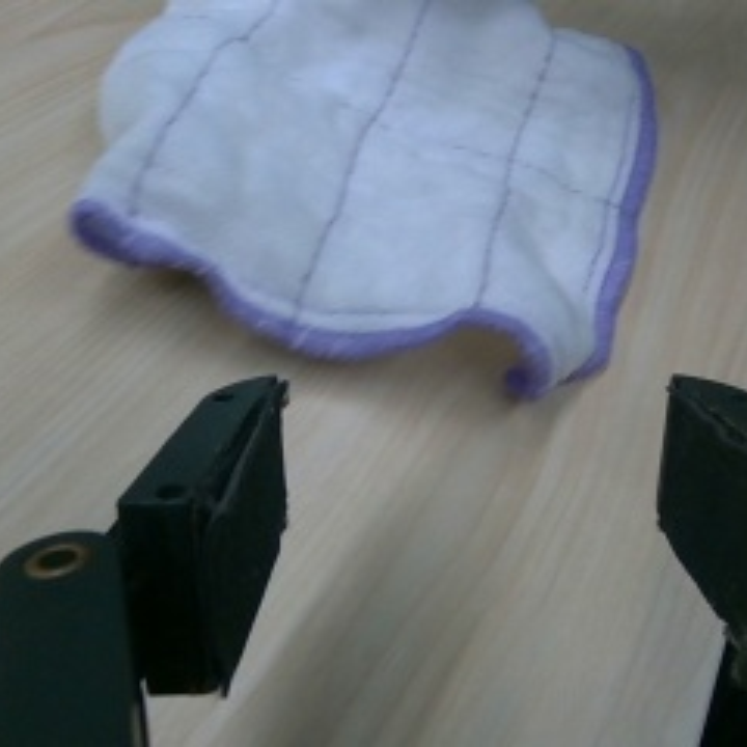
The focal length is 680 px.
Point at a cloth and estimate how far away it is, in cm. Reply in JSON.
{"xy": [378, 160], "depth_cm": 19.9}
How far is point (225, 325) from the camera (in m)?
0.166
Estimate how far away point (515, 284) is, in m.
0.173
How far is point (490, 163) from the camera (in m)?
0.206
